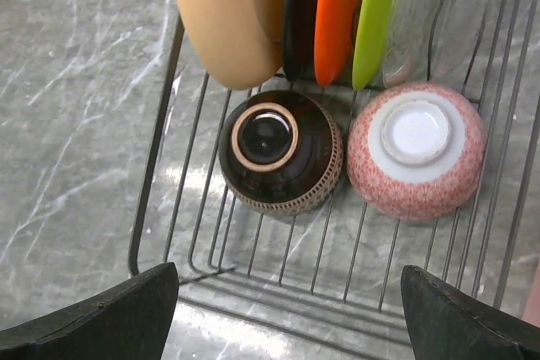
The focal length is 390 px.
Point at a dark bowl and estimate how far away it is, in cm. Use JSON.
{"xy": [280, 154], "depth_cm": 29.8}
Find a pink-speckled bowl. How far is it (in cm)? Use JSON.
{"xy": [418, 137], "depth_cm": 28.0}
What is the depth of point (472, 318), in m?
0.09
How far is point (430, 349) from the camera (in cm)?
11.6
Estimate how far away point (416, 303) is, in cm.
13.1
